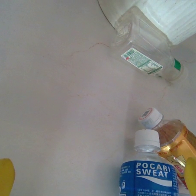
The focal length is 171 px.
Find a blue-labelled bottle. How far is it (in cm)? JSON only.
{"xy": [149, 182], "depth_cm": 16.7}
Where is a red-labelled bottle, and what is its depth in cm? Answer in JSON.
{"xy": [180, 145], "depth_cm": 21.8}
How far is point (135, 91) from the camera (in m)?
0.289
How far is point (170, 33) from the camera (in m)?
0.299
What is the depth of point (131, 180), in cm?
17.5
